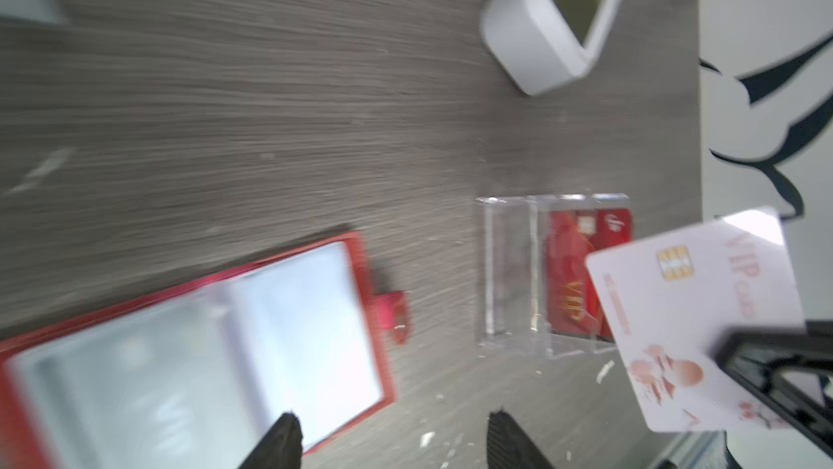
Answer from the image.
The whitish-pink VIP credit card at (696, 320) right or left of gripper?

Right.

Which way, up or down in the image, would the red credit card at (572, 275) have to slide to end up at the white box at (542, 28)?

Up.

Which direction, right or left, gets the whitish-pink VIP credit card at (696, 320) over to the white box at (542, 28)?

Left.

Which way should someone move the red credit card at (572, 275) so it appears centred left-to-right in the photo, with the camera unchanged?

Left.

Picture-wise, does getting the whitish-pink VIP credit card at (696, 320) to the white box at (542, 28) require moving it down or up?

Up.

